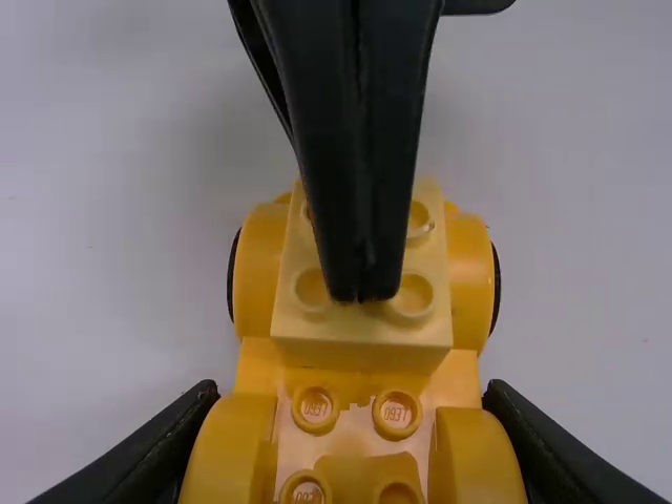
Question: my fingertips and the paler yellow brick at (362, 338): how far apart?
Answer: 31 millimeters

